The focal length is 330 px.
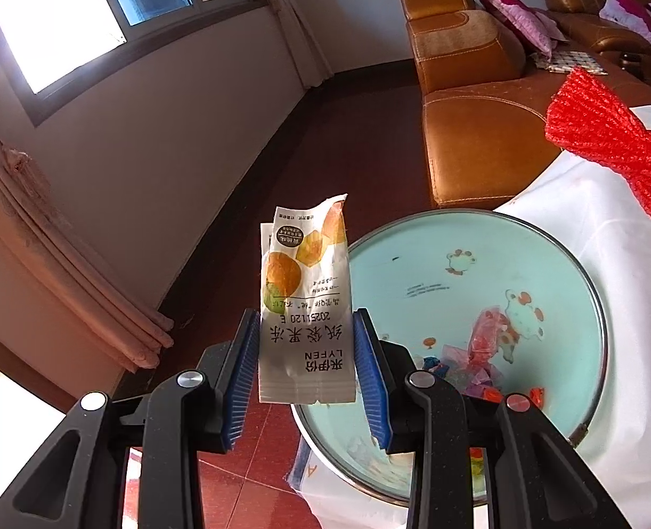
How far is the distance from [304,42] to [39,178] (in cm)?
204.0

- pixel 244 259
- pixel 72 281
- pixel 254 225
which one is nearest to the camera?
pixel 72 281

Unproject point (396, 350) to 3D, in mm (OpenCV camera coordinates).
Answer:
(22, 26, 97)

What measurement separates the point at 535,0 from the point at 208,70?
2.399 meters

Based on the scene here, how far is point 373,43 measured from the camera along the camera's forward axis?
82.07 inches

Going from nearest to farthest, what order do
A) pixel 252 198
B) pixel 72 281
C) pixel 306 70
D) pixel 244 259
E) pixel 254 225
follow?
pixel 72 281, pixel 244 259, pixel 254 225, pixel 252 198, pixel 306 70

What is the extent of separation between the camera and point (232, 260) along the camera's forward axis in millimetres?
1294

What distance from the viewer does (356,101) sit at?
2097 mm

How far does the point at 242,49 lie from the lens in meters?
1.501

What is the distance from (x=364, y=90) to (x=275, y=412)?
223.5 centimetres

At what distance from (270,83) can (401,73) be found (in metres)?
1.089

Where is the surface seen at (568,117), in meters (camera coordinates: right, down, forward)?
(0.118, -0.066, 0.113)

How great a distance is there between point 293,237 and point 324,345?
0.157ft

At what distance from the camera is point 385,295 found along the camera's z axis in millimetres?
310

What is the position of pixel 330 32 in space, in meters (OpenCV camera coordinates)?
(0.061, -1.753, 2.057)

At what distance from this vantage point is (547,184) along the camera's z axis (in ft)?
1.011

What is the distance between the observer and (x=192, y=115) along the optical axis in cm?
120.8

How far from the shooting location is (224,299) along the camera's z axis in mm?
1154

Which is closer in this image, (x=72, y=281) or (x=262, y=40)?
(x=72, y=281)

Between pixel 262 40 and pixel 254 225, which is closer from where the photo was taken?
pixel 254 225

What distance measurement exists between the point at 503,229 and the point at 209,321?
1.042m

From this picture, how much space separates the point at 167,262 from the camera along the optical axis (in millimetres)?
1114
